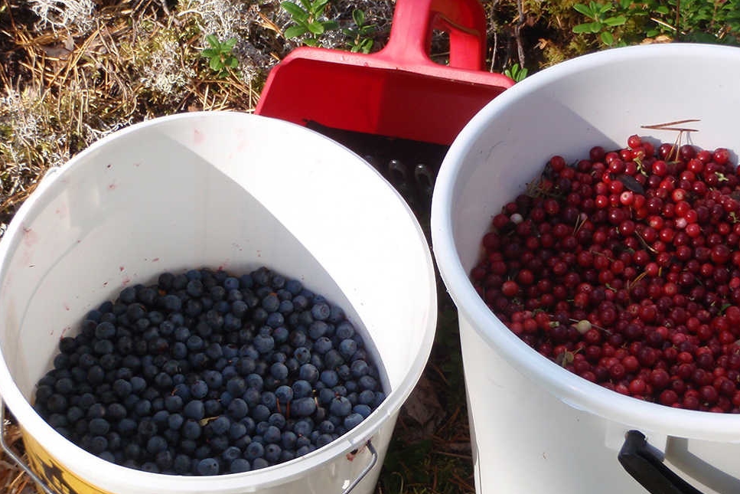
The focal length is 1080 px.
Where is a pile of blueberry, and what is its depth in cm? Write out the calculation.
Position in the image: (211, 374)
Opposite edges: (37, 387), (372, 363)
Apparent size = √((372 − 37)² + (387 − 363)²) = 336 px
True size ≈ 20.0 cm
Distance = focal length × true size ÷ apparent size = 1080 × 20.0 ÷ 336 = 64.3 cm
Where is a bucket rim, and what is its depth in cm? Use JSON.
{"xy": [695, 417], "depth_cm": 44.6}
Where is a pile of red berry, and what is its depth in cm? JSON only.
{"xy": [702, 282], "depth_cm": 58.7}
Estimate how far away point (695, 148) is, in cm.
62.2
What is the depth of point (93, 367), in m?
0.631
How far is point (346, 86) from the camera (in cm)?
73.4
